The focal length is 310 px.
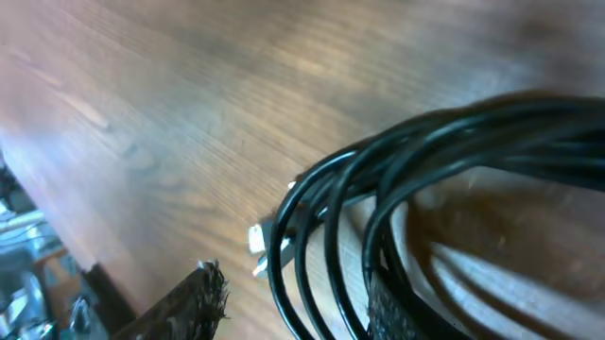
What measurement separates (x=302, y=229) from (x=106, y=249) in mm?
299

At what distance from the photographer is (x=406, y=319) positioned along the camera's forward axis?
6.4 centimetres

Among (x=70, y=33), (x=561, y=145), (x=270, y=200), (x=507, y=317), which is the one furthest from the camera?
(x=70, y=33)

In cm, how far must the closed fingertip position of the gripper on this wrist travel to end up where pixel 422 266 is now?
4.4

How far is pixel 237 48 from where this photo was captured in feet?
0.437

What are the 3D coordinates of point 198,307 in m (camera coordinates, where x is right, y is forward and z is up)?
(-0.024, 0.071, -0.032)

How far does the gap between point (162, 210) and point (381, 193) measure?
0.176 meters

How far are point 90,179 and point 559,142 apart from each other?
13.77 inches

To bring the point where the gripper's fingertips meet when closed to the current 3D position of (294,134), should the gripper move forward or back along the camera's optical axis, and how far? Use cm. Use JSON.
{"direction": "forward", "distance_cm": 3.1}

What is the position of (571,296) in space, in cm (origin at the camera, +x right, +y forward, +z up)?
(7.3, 8.2, -3.4)

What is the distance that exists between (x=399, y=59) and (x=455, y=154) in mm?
34

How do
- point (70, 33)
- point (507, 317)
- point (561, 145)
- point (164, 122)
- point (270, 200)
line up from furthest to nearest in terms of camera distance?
point (70, 33), point (164, 122), point (270, 200), point (507, 317), point (561, 145)

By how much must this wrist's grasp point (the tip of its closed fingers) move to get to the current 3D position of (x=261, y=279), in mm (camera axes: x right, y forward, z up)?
(-21, 71, -25)

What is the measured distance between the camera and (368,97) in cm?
10.3

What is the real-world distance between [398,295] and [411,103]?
5.6 cm

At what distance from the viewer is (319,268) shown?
13.6 centimetres

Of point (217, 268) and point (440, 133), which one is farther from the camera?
point (217, 268)

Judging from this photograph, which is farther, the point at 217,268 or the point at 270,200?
the point at 217,268

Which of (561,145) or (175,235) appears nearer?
(561,145)

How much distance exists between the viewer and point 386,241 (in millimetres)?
102

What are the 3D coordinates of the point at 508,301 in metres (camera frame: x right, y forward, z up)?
(0.063, 0.092, -0.040)

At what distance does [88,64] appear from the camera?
0.764ft

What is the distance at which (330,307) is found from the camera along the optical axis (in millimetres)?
138

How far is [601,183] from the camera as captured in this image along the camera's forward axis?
0.070m

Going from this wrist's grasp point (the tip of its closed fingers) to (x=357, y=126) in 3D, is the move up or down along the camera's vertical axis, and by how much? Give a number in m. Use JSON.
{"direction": "up", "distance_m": 0.050}

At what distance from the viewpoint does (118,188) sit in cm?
25.9

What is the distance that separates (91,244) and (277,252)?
33.4 centimetres
